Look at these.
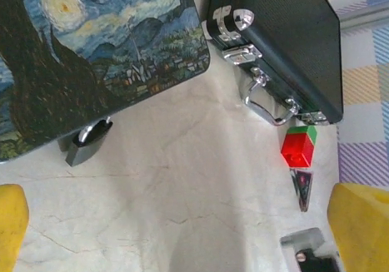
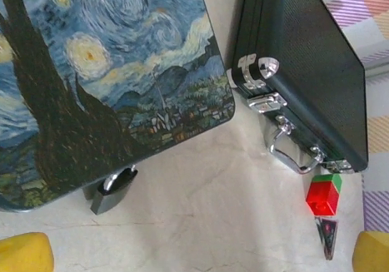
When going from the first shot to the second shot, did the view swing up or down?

up

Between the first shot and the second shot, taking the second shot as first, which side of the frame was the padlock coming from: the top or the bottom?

the bottom

